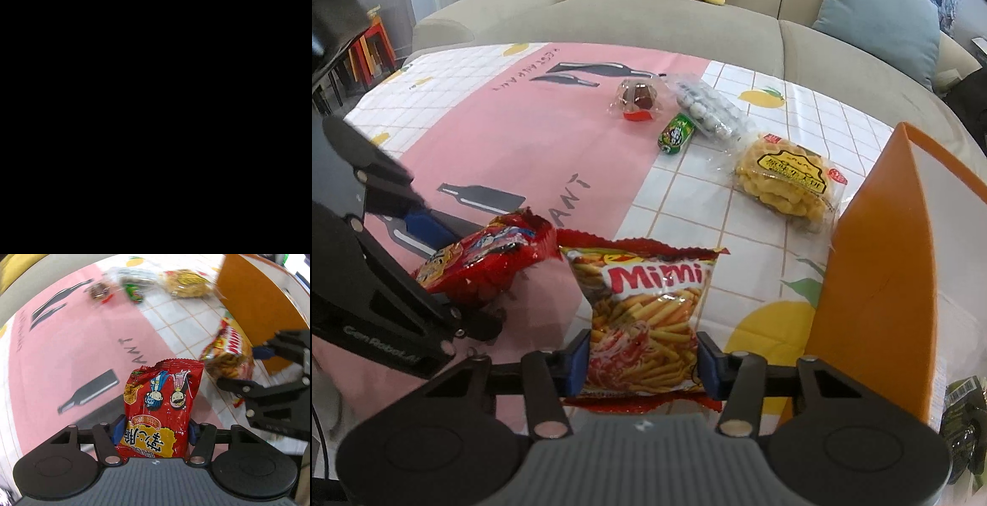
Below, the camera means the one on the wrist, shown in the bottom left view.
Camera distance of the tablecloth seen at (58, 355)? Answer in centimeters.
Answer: 18.6 centimeters
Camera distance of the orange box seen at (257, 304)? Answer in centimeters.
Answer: 15.5 centimeters
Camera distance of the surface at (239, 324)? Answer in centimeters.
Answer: 21.5 centimeters
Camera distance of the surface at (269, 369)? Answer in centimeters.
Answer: 18.3 centimeters
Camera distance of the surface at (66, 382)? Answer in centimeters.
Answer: 17.4 centimeters
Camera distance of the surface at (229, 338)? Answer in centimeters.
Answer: 13.3 centimeters
